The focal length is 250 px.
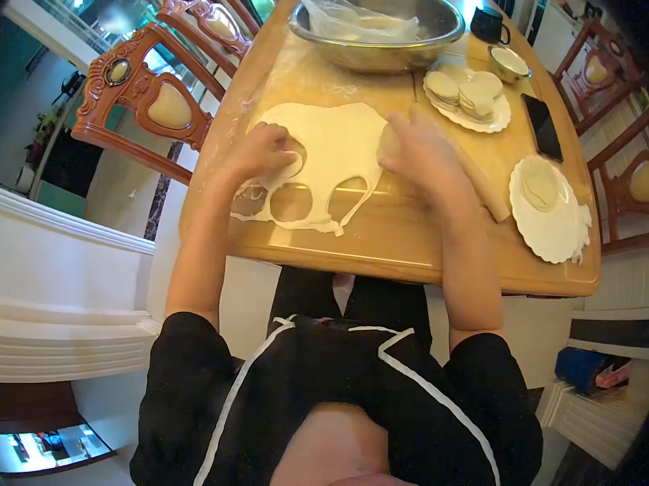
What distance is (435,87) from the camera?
0.34 meters

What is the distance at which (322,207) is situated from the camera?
1.231 feet

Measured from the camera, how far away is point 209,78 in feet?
2.33

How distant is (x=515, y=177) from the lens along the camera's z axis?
306 millimetres

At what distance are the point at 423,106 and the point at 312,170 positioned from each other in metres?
0.24

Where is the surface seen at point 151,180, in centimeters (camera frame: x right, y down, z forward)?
(-129.7, -48.4, 151.1)

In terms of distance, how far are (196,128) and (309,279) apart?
63.5 cm

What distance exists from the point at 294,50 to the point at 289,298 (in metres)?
0.65

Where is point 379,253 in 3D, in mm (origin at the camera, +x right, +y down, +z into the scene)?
(80, 16, 355)

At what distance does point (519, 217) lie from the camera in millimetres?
297

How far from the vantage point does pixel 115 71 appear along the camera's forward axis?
38.1 cm

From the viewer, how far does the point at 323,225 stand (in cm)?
36.8

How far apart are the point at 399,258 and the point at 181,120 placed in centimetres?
77.8

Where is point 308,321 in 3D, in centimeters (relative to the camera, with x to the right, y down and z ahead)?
(-2.1, 10.9, 33.4)

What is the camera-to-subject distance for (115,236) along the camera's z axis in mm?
977

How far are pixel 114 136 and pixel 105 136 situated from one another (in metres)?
0.03

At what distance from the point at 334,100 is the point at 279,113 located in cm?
11.0

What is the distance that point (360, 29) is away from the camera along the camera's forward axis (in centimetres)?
31.1
